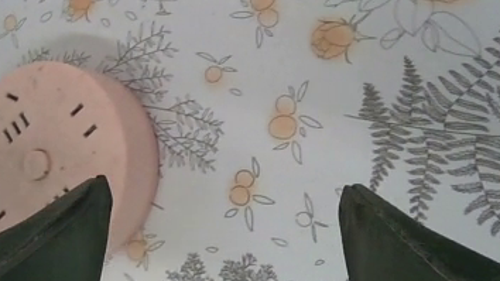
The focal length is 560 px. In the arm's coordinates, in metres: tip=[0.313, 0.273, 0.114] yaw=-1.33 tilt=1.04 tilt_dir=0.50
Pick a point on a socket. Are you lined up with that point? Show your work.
Socket: at (51, 158)
Where the gripper would land if lowered straight down: (320, 194)
Error right in the picture ~ -0.121 m
Error up in the picture ~ 0.016 m
Picture right, in the arm's axes = (cos(yaw), sin(yaw)) = (cos(-1.33), sin(-1.33)) = (0.238, -0.971)
Picture up, in the arm's axes = (-sin(yaw), cos(yaw)) = (0.971, 0.238)
Move = error right * picture right + error up * picture up = -0.121 * (0.238, -0.971) + 0.016 * (0.971, 0.238) = (-0.013, 0.121) m
Goal = tip + move = (0.313, 0.273) + (-0.013, 0.121) = (0.300, 0.394) m
Distance to move = sqrt((-0.013)**2 + 0.121**2) = 0.122 m
Lined up (within 0.02 m)? 0.122 >= 0.02, so no
